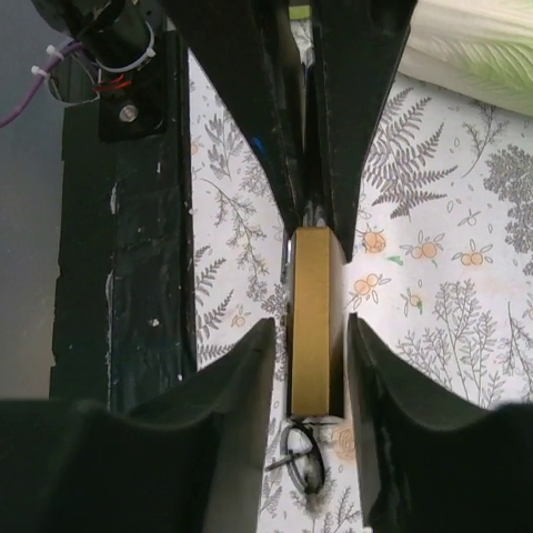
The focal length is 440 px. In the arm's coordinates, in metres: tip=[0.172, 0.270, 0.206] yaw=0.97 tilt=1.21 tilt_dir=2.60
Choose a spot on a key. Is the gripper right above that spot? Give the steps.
Key: at (302, 458)
Where the gripper would land: (311, 327)
Error right in the picture: about -0.037 m
Error up in the picture: about -0.056 m
Picture right, in the arm's axes = (cos(yaw), sin(yaw)) = (cos(0.97), sin(0.97)) = (0.565, 0.825)
Picture up, in the arm's axes = (-sin(yaw), cos(yaw)) = (-0.825, 0.565)
Move = error right * picture right + error up * picture up = -0.037 * (0.565, 0.825) + (-0.056) * (-0.825, 0.565) = (0.025, -0.062) m
New position = tip + move = (0.172, 0.270) + (0.025, -0.062) = (0.197, 0.208) m
Distance to move = sqrt(0.025^2 + (-0.062)^2) = 0.067 m
Lined up (within 0.02 m)? 0.067 >= 0.02, so no
